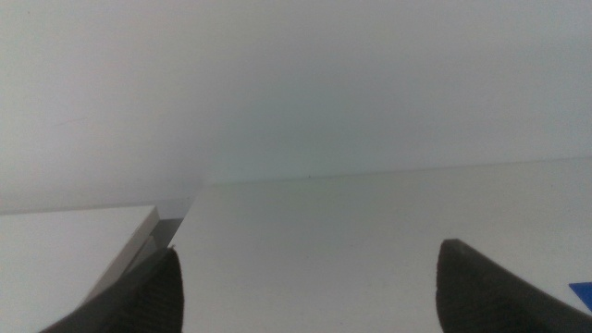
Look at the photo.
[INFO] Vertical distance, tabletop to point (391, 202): 0.0 cm
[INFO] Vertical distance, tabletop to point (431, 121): 7.7 cm
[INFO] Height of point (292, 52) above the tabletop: 19.7 cm
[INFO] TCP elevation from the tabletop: 19.8 cm
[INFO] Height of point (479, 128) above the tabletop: 5.9 cm
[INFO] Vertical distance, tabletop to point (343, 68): 16.7 cm
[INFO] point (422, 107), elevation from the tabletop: 9.9 cm
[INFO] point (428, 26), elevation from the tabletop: 21.1 cm
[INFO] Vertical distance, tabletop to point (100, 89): 17.1 cm
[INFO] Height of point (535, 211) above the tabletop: 0.0 cm
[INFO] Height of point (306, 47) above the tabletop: 20.1 cm
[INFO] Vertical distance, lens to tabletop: 27.0 cm
